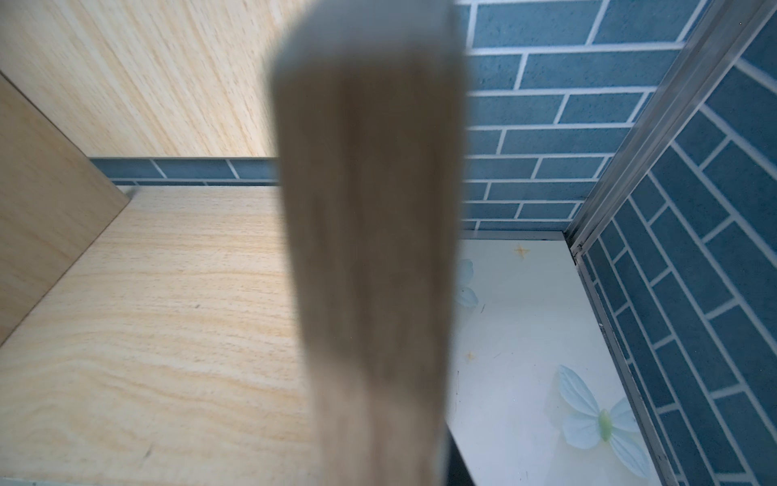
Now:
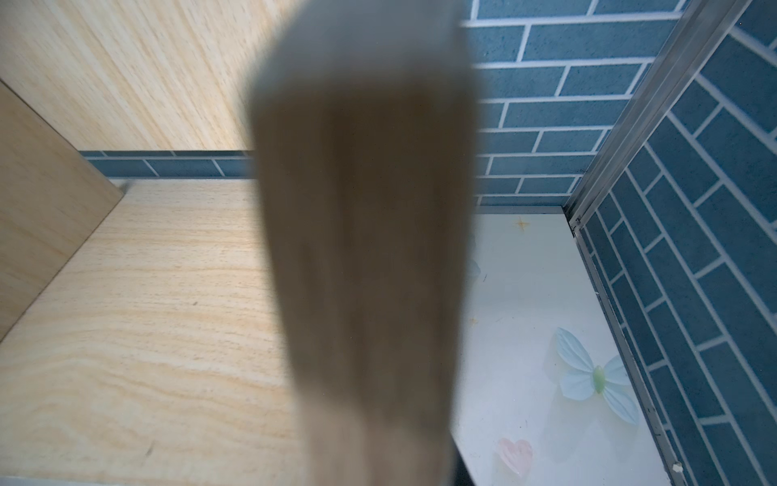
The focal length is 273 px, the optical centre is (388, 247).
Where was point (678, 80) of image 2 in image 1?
[682, 110]
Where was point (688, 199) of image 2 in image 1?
[696, 233]
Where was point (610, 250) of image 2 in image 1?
[614, 279]
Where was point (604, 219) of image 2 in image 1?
[607, 247]
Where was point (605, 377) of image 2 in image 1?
[611, 423]
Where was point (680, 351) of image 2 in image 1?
[692, 396]
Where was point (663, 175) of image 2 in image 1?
[668, 206]
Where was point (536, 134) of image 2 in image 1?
[535, 160]
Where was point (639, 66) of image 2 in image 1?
[640, 95]
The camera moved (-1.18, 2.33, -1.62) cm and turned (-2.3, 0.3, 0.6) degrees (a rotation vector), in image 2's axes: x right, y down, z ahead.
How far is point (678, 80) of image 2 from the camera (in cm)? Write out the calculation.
Match in image 1: (682, 110)
Lens distortion: small, but non-square pixels can throw off triangulation
Depth ≈ 32.7 cm
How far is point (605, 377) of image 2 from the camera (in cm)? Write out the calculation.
Match in image 1: (611, 423)
Lens distortion: small, but non-square pixels can throw off triangulation
Depth ≈ 35.0 cm
